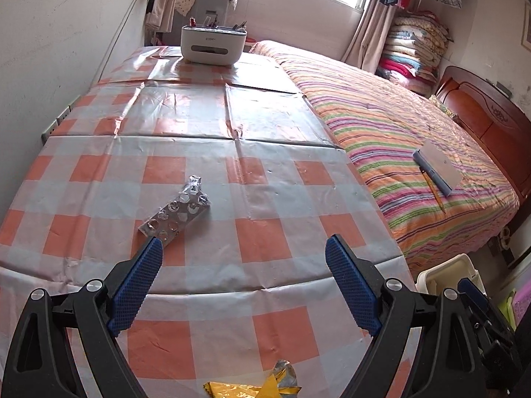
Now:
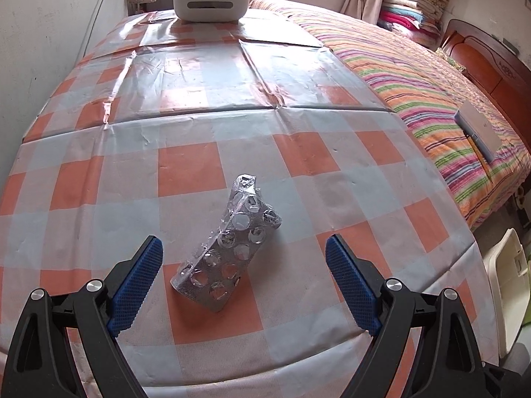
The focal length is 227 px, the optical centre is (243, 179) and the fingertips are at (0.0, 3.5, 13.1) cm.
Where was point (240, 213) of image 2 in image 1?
[184, 193]
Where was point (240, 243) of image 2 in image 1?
[182, 211]
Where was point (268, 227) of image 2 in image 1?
[201, 206]
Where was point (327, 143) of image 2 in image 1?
[265, 166]
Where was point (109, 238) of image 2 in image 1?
[106, 201]
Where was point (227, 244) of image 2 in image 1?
[173, 209]
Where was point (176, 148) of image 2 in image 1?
[159, 157]
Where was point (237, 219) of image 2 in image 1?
[181, 196]
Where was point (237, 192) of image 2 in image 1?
[187, 184]
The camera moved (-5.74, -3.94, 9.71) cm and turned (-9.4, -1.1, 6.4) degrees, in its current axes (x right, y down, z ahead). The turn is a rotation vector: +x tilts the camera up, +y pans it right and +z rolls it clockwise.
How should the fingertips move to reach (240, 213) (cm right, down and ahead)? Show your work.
Same point in image 1: (184, 193)
Lens distortion: small
With the camera's turn undone = (184, 193) rotated by (9.4, 1.1, -6.4) degrees = (188, 162)
Disparity in x = 188 - 240 = -52 px
Pixels from centre = 188 - 243 = -55 px
Depth = (focal length × move right - pixels from centre × move ahead) / disparity = (227 × (-5.74) - (-55) × 9.71) / (-52) = (-1302.98 - (-534.05)) / (-52) = -768.93 / (-52) = 14.8 cm
Right of the camera = (x - centre x) × depth / focal length = (240 - 243) × 14.8 / 227 = -0.2 cm
Down from the camera = (y - centre y) × depth / focal length = (213 - 179) × 14.8 / 227 = 2.2 cm
Offset = (right, down, depth) - fingertips = (-0.2, 2.2, 14.8) - (0.0, 3.5, 13.1) = (-0.2, -1.3, 1.7) cm
Between the fingers? no
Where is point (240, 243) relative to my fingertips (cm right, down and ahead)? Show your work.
Same point in image 1: (182, 211)
Lens distortion: small
With the camera's turn undone = (182, 211) rotated by (9.4, 1.1, -6.4) degrees = (189, 180)
Disparity in y = 180 - 243 = -63 px
Pixels from centre = 180 - 179 = 1 px
Depth = (focal length × move down - pixels from centre × move ahead) / disparity = (227 × (-3.94) - 1 × 9.71) / (-63) = (-894.38 - 9.71) / (-63) = -904.09 / (-63) = 14.4 cm
Right of the camera = (x - centre x) × depth / focal length = (240 - 243) × 14.4 / 227 = -0.2 cm
Down from the camera = (y - centre y) × depth / focal length = (243 - 179) × 14.4 / 227 = 4.1 cm
Offset = (right, down, depth) - fingertips = (-0.2, 4.1, 14.4) - (0.0, 3.5, 13.1) = (-0.2, 0.6, 1.3) cm
Between the fingers? maybe
